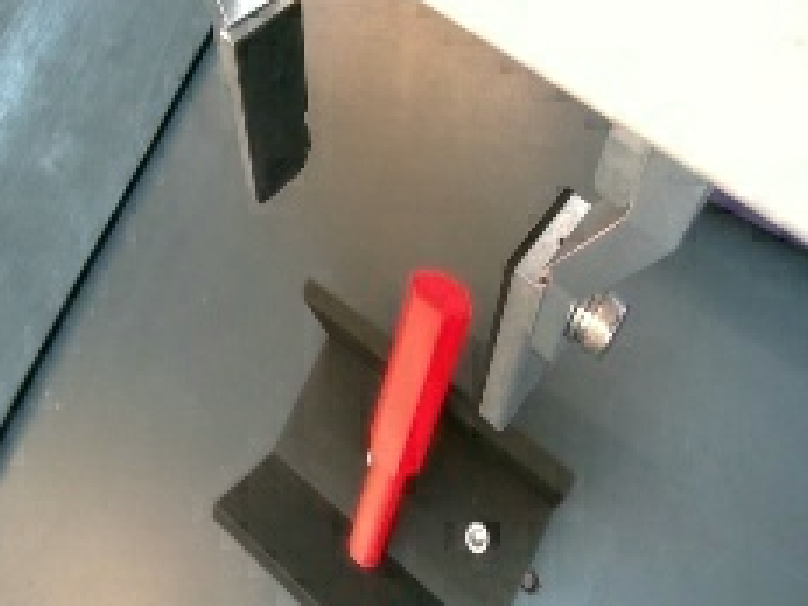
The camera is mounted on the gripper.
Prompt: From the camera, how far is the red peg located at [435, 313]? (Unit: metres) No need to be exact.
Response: 0.17 metres.

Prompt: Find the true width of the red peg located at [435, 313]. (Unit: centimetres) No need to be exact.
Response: 2 centimetres.

